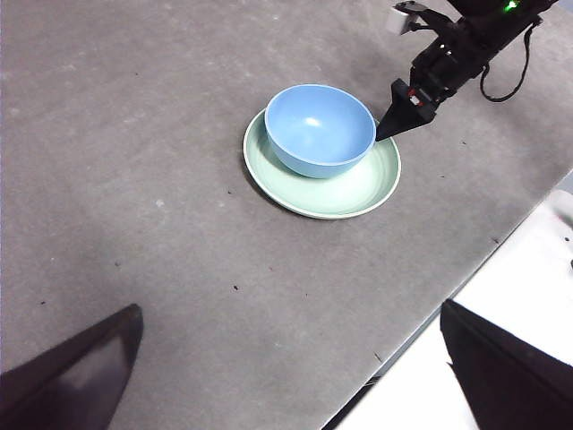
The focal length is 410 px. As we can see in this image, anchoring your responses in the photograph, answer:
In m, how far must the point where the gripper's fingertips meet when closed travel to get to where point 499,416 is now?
0.057

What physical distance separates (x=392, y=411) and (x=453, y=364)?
296 millimetres

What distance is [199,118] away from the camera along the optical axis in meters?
0.542

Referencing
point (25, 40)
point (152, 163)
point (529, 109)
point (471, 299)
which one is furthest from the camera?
point (529, 109)

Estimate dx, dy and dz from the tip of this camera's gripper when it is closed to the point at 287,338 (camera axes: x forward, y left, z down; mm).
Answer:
(276, 6, 91)

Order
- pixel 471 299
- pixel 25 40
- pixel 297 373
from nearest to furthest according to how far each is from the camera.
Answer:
pixel 297 373
pixel 471 299
pixel 25 40

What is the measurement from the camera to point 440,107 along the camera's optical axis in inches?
24.49

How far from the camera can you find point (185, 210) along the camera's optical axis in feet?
1.511

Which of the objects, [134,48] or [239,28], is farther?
[239,28]

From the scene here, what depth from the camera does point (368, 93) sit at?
618mm

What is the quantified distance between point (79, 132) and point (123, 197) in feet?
0.382

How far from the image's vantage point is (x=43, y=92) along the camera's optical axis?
0.529m

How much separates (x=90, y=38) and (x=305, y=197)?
40.7 cm

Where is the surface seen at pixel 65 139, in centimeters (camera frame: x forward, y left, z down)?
(49.3, 27.5, -9.2)

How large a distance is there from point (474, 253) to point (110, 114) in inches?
19.07

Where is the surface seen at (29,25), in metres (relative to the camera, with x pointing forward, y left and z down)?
(0.595, 0.387, -0.279)

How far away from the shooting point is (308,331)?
0.405 meters

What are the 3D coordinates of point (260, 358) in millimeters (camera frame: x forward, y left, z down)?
(385, 31, 135)

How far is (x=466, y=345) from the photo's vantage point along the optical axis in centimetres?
10.5

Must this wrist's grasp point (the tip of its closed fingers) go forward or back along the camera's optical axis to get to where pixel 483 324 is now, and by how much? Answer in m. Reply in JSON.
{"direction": "back", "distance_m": 0.021}

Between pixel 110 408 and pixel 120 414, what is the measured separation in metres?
0.285

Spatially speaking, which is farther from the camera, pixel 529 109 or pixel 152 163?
pixel 529 109

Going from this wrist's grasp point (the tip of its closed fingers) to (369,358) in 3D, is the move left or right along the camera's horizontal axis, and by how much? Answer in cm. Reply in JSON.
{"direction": "right", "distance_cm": 7.3}

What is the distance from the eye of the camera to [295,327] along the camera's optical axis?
0.405 meters

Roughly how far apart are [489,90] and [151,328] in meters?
0.609

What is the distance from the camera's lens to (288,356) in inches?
15.33

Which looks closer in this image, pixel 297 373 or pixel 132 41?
pixel 297 373
